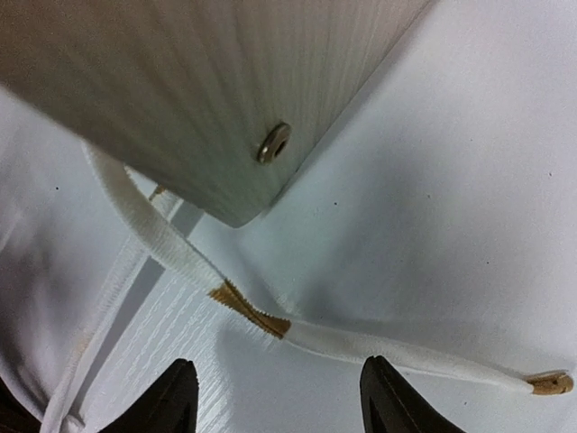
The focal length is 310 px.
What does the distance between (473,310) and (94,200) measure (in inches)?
7.13

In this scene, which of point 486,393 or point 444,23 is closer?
point 486,393

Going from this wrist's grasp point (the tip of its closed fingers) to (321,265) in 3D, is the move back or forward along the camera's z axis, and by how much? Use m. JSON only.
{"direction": "forward", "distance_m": 0.024}

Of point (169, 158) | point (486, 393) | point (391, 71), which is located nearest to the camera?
point (169, 158)

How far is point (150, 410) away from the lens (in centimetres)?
6.2

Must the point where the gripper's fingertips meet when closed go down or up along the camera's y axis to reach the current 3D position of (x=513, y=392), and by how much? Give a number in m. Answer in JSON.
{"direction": "down", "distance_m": 0.026}

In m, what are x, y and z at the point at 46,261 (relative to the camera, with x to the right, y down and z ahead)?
(-0.128, 0.024, 0.134)

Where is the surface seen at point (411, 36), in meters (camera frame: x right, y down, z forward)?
(0.068, -0.095, 0.134)

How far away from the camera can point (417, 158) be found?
0.397 ft

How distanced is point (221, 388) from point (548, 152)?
7.42 inches

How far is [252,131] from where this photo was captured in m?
0.078

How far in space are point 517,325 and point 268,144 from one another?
4.95 inches

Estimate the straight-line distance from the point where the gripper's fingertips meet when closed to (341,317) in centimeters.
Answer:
3.3

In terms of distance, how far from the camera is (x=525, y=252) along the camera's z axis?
107mm

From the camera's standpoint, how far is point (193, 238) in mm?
126

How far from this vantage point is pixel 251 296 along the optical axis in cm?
11.8

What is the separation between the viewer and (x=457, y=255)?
0.365 ft

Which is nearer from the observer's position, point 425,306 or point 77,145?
point 425,306

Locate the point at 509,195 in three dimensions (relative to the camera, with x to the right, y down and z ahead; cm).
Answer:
(10.2, -1.0, 11.3)

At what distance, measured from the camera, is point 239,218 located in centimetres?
11.4

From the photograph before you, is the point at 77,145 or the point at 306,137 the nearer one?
the point at 306,137

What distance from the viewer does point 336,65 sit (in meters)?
0.092

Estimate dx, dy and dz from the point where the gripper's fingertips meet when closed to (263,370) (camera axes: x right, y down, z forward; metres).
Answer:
(-0.007, 0.008, 0.018)

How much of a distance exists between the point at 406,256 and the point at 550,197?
0.274 feet

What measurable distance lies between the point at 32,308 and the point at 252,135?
160 mm

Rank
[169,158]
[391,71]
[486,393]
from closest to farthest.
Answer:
[169,158] → [486,393] → [391,71]
